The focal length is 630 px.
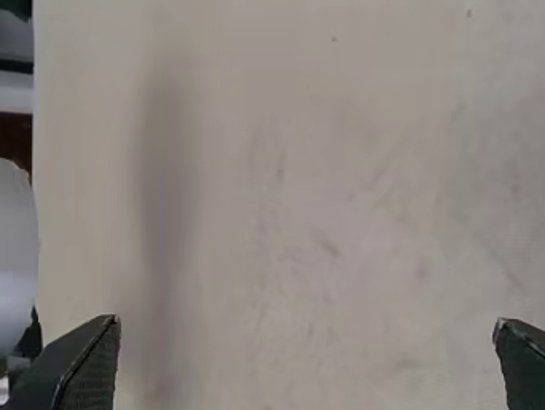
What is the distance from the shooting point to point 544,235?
0.138 m

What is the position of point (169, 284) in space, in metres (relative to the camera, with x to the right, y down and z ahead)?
(-0.050, 0.039, 0.303)

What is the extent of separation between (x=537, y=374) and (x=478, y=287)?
0.203 ft

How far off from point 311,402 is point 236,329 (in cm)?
5.3

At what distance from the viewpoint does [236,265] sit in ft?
0.816

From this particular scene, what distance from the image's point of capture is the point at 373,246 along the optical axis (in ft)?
0.600

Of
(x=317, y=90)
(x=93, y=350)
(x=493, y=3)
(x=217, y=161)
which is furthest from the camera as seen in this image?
(x=217, y=161)

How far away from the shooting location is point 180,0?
298 millimetres

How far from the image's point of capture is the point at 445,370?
0.159 meters

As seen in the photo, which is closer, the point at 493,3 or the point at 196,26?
the point at 493,3

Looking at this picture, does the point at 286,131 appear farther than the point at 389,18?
Yes

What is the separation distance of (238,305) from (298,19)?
4.27 inches

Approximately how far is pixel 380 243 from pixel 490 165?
0.137 ft

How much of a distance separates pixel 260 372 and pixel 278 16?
0.129 meters

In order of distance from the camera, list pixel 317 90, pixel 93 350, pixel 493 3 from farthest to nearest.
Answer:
pixel 317 90
pixel 493 3
pixel 93 350

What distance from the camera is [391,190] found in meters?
0.178

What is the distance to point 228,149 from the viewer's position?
0.257 m

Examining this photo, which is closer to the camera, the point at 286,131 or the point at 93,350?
the point at 93,350

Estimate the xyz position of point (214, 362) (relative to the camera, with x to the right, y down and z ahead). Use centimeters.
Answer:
(-2.5, 6.7, 26.4)

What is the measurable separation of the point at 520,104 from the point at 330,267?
0.257ft

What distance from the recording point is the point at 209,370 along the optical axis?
0.268 meters

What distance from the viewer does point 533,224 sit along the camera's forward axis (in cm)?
14.0

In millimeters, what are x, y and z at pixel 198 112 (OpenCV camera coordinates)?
(-33, -41, 280)
